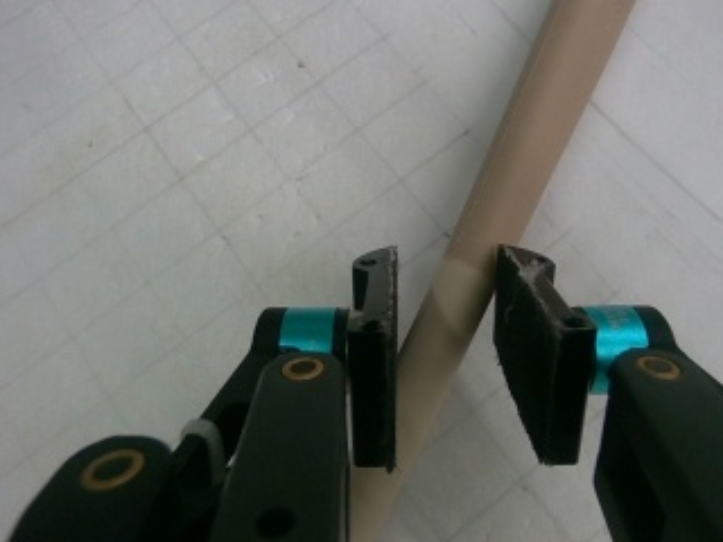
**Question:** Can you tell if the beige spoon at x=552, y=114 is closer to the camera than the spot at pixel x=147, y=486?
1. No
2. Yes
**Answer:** 1

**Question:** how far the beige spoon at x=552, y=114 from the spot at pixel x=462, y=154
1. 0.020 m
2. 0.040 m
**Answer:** 2

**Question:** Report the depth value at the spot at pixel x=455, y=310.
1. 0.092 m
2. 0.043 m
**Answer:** 1

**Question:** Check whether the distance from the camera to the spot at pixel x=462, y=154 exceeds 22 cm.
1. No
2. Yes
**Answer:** 1

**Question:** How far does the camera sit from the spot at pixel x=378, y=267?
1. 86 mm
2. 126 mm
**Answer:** 1

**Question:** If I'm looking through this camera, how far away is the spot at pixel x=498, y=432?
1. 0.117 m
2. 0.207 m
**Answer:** 1

